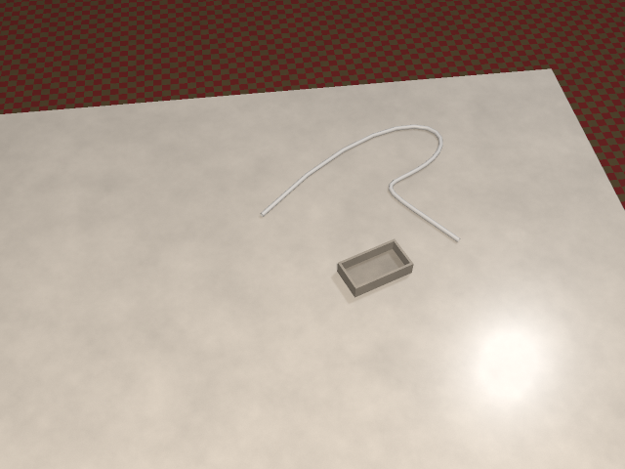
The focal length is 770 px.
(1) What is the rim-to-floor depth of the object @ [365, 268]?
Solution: 1.5 centimetres
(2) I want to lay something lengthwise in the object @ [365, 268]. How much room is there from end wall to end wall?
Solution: 7.3 centimetres
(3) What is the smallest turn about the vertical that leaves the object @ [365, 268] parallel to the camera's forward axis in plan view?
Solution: 60°
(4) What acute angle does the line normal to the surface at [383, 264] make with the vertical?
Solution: 0°
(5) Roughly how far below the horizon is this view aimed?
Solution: 51°
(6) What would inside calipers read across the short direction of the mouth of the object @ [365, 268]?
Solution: 3.7 centimetres
